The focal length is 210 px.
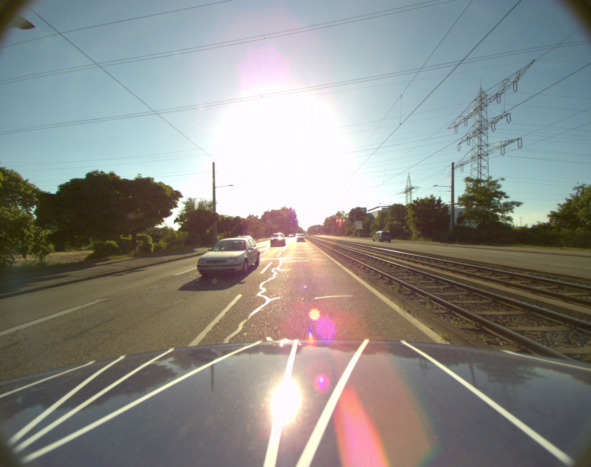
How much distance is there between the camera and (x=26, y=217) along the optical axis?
65.4 feet

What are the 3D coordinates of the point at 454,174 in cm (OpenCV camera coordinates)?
(2255, -871, 2957)

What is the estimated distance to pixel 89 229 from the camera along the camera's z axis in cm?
1219

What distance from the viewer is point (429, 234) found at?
35359mm

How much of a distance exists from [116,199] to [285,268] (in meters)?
11.5

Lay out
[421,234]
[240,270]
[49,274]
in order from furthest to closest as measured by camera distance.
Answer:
[421,234] → [49,274] → [240,270]

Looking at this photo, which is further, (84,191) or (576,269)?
(84,191)

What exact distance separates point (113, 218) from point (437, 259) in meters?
20.1

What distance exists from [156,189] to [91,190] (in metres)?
3.13

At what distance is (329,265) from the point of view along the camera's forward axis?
33.2 feet

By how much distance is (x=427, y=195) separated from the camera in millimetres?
36652

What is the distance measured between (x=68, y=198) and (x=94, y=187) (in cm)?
120

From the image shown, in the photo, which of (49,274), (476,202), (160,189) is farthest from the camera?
(476,202)

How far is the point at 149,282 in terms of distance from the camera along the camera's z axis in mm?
7766

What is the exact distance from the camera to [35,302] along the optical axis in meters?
5.69

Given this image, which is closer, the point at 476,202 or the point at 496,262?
the point at 496,262

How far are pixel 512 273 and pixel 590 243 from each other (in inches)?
674

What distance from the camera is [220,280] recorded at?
7.76m

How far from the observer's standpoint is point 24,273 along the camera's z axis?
851 cm

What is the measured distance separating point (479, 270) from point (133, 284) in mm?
13739

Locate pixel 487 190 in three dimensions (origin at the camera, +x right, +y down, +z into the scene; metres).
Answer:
(25.25, -5.95, 27.42)

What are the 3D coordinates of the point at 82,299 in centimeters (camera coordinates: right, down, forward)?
(-604, 179, 585)

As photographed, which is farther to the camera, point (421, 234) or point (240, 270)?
point (421, 234)
